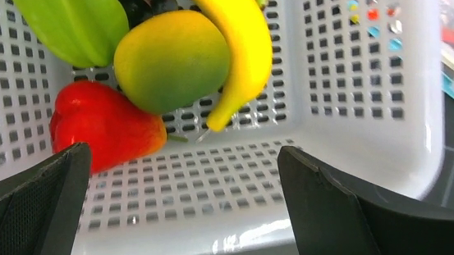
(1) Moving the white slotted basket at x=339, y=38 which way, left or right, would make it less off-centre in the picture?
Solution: Left
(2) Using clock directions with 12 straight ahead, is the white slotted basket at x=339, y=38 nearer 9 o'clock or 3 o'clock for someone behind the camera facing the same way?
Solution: 3 o'clock
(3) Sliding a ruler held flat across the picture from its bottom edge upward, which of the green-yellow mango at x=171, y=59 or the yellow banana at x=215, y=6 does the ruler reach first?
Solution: The green-yellow mango
